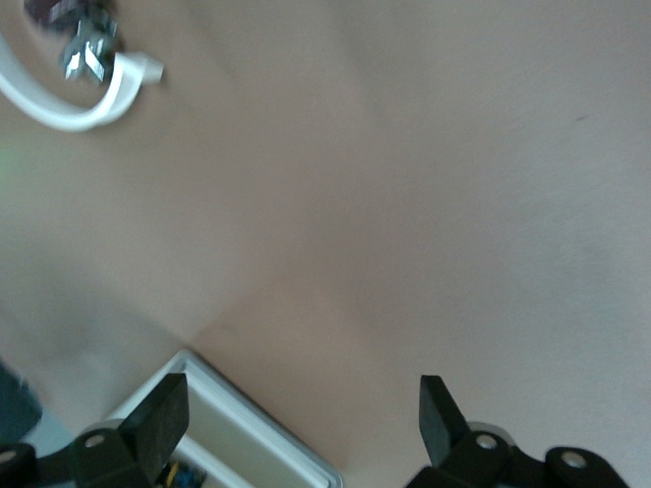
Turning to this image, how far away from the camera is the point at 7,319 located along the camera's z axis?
22.90 inches

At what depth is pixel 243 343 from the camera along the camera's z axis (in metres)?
0.452

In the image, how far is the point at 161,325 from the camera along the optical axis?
18.92 inches

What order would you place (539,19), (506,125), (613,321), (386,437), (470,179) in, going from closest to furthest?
(539,19) → (506,125) → (470,179) → (613,321) → (386,437)

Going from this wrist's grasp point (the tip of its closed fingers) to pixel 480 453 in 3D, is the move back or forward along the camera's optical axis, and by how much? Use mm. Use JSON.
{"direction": "back", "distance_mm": 64}

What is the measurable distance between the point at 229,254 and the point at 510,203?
0.837ft

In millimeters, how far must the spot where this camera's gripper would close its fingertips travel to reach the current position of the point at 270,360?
301

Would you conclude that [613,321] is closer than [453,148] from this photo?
No

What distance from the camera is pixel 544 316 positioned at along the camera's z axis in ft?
1.055

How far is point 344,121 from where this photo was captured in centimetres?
29.1

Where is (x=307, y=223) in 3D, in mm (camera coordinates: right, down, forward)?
(-18, -22, 344)

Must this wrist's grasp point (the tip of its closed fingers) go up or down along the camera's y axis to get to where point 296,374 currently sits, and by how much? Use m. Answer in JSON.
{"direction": "down", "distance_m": 0.083}

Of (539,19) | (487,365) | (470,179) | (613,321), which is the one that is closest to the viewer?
(539,19)

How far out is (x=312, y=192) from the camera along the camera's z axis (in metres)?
0.328

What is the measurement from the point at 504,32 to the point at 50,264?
21.11 inches

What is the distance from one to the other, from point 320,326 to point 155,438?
0.285 m

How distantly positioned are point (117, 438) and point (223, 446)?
0.485m

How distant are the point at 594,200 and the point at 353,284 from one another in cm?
19.7

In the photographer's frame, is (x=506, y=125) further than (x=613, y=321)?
No

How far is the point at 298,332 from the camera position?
1.366 ft

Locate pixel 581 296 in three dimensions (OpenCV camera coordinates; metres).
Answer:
(0.196, 0.037, 0.303)

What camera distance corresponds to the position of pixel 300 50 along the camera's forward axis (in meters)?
0.275

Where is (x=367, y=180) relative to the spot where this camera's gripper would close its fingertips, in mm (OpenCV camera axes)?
(41, -115, 144)

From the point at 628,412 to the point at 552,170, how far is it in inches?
9.39

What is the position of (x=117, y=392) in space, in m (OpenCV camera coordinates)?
(-0.321, 0.220, 0.595)

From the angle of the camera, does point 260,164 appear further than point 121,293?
No

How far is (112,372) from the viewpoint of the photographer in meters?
0.569
